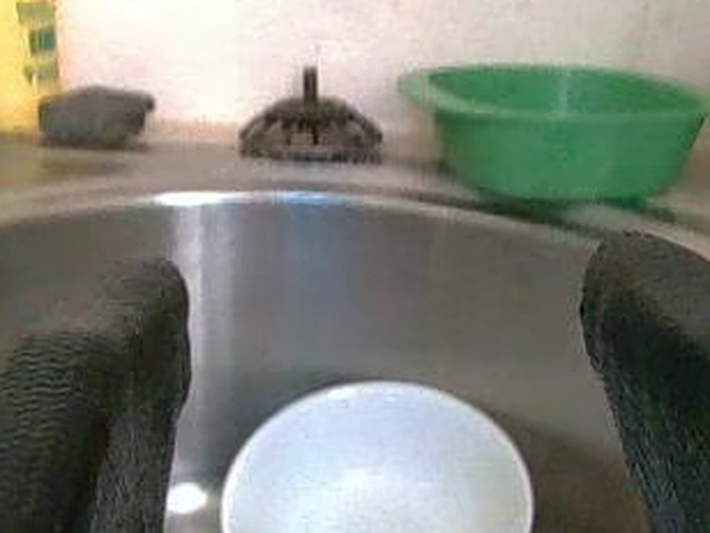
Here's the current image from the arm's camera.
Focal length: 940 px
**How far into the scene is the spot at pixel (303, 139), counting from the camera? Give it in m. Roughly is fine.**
0.48

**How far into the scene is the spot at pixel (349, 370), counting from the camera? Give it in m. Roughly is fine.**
0.44

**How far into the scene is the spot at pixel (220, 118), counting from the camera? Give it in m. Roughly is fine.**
0.53

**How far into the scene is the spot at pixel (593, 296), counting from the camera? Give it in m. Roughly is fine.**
0.10

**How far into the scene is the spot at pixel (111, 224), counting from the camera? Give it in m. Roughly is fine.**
0.42

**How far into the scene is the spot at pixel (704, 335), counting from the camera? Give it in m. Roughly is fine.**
0.08

